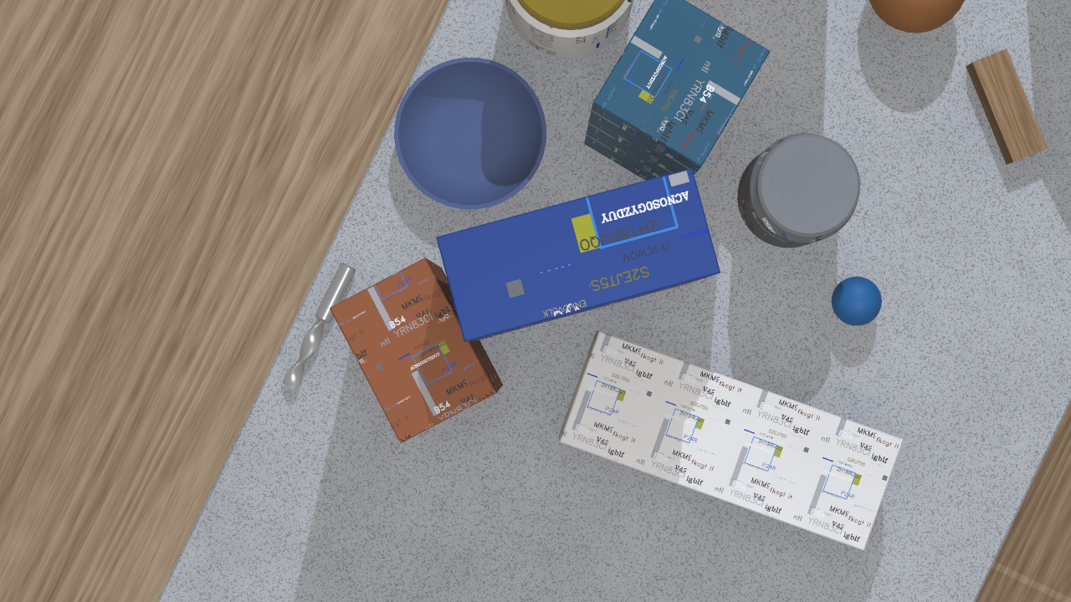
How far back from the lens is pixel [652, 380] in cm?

about 110.4 centimeters

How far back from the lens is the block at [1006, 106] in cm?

about 115.5 centimeters

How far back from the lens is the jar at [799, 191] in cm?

about 107.5 centimeters

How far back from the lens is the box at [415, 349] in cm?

about 101.1 centimeters

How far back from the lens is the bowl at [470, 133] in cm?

about 117.1 centimeters

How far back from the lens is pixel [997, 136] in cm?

about 116.6 centimeters

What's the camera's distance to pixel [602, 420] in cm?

about 110.3 centimeters

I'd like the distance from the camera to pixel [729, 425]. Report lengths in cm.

about 110.3 centimeters

